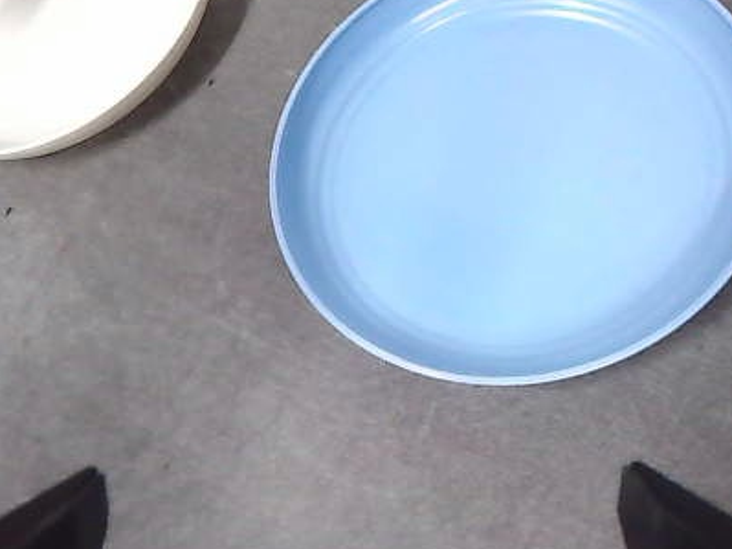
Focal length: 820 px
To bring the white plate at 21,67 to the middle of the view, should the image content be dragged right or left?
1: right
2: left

1

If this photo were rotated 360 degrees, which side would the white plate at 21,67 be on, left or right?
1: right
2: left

2

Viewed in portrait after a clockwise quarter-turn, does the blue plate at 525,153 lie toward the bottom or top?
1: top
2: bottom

2

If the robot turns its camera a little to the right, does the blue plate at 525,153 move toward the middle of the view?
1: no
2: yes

2

